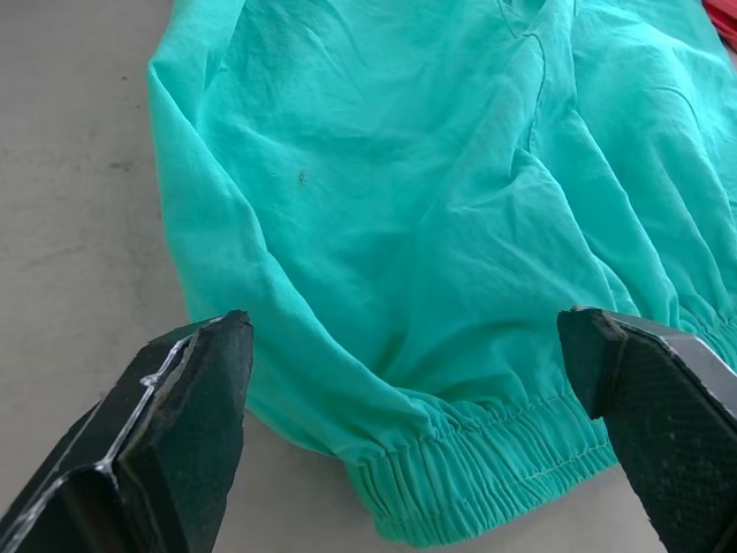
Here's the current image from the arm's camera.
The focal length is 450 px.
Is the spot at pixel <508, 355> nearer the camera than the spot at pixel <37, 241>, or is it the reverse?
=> The spot at pixel <508, 355> is nearer the lens.
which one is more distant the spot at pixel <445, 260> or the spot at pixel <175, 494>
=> the spot at pixel <445, 260>
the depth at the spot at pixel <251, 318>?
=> 11.3cm, roughly.
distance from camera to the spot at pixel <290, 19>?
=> The camera is 21.3cm from the spot at pixel <290, 19>.
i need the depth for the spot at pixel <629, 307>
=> It's about 13.1cm away.
